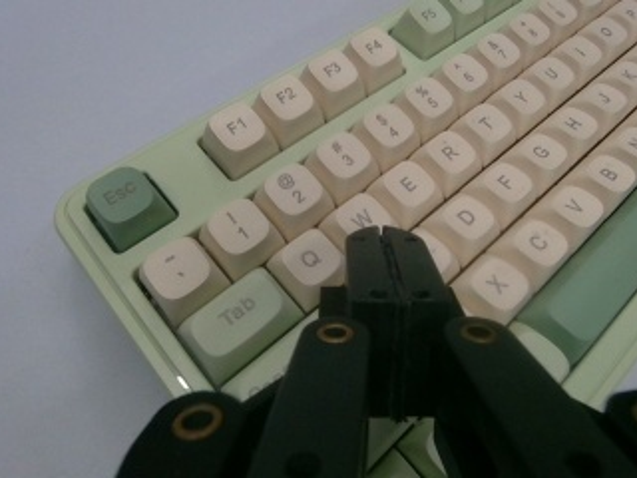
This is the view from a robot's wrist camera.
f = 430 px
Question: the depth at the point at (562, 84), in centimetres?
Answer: Around 15.0 centimetres

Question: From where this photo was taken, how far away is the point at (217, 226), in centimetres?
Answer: Around 11.6 centimetres

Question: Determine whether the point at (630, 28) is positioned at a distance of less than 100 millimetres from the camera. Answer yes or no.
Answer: No

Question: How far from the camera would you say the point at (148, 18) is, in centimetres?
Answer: Around 21.7 centimetres

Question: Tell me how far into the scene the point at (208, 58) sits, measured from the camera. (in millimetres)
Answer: Around 202 millimetres

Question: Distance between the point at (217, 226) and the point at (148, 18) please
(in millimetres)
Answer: Around 157 millimetres

